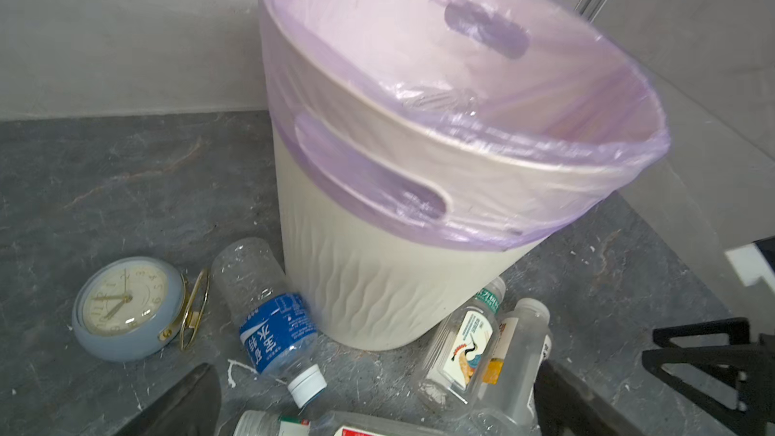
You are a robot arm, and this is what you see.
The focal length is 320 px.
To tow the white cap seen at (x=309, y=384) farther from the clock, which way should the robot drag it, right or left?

Right

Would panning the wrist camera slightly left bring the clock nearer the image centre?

Yes

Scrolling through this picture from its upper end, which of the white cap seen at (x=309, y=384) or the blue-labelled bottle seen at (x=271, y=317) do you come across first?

The blue-labelled bottle

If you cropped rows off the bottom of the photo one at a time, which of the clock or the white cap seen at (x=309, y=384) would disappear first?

The white cap

